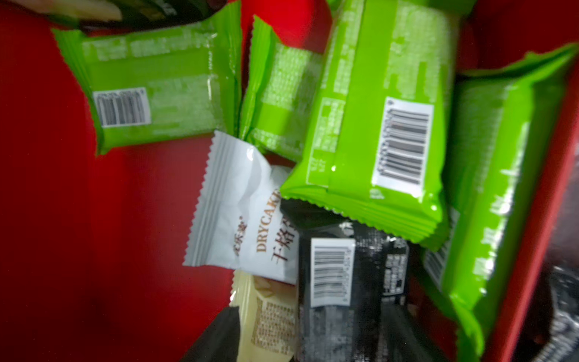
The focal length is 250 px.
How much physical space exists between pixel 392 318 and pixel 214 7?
0.134 meters

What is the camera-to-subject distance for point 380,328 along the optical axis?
9.7cm

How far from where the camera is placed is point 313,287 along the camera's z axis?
9.5cm

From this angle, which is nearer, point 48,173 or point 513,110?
point 513,110

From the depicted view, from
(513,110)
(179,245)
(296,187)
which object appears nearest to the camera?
(513,110)

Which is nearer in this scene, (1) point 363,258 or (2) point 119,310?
(1) point 363,258

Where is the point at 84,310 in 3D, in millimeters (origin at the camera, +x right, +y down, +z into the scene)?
(-104, 62, 140)

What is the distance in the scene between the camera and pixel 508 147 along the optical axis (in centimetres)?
5.8

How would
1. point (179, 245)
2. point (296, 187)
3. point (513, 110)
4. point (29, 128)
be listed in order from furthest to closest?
1. point (179, 245)
2. point (29, 128)
3. point (296, 187)
4. point (513, 110)

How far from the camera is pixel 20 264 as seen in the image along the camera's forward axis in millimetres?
109

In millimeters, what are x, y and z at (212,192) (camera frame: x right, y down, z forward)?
(-32, 4, 109)

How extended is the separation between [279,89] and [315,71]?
0.016 metres

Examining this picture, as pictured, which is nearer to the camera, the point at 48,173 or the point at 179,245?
the point at 48,173

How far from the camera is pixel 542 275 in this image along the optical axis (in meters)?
0.102

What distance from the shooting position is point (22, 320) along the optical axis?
0.367 feet

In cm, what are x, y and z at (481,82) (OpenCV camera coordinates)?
(5.6, -2.7, 6.7)

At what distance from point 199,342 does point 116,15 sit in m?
0.117

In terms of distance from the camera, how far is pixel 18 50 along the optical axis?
102mm

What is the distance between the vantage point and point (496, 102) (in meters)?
0.059

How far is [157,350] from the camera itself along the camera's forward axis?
0.155m

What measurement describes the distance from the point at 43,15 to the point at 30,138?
45 millimetres

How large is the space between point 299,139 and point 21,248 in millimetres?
117
